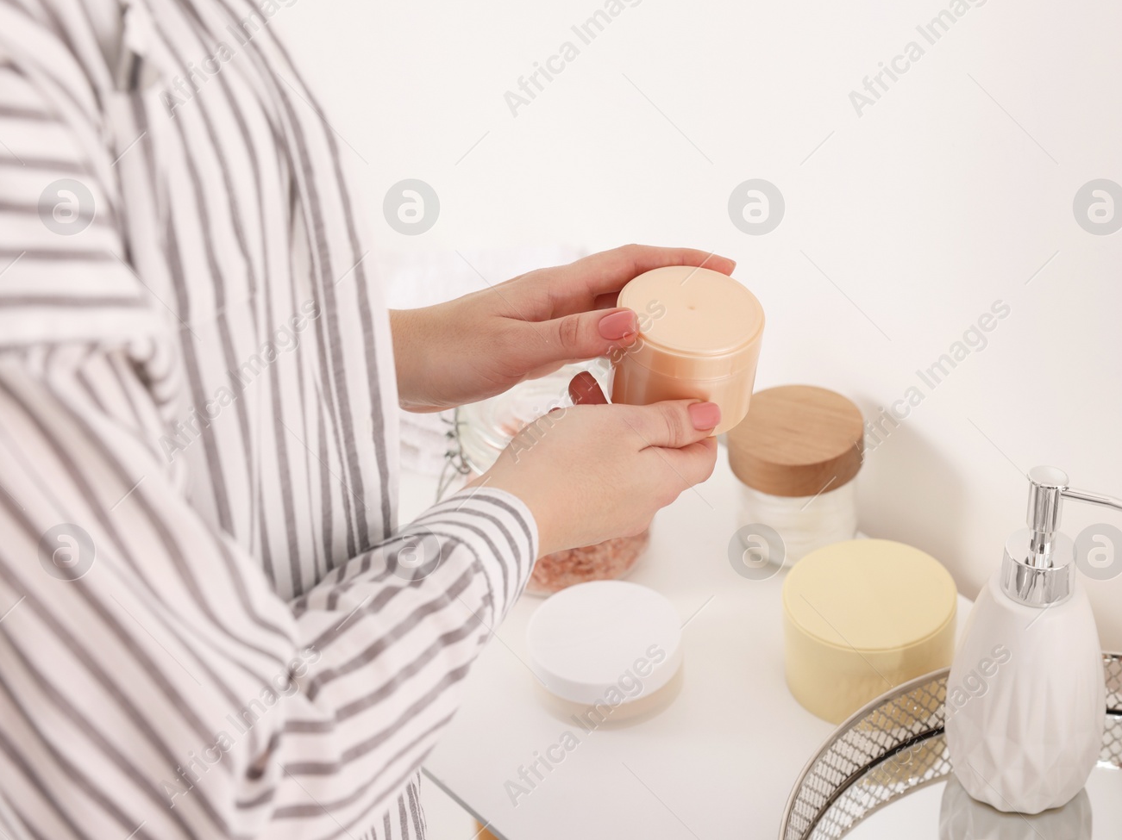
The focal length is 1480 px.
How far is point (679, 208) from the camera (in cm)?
97.3
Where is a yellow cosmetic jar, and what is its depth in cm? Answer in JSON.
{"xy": [865, 623], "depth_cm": 79.9}
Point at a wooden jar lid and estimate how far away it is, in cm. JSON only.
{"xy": [798, 442], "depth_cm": 89.5}
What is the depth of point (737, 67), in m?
0.879
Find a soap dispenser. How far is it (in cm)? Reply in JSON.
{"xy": [1031, 668], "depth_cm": 66.3}
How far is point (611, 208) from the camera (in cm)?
103.1
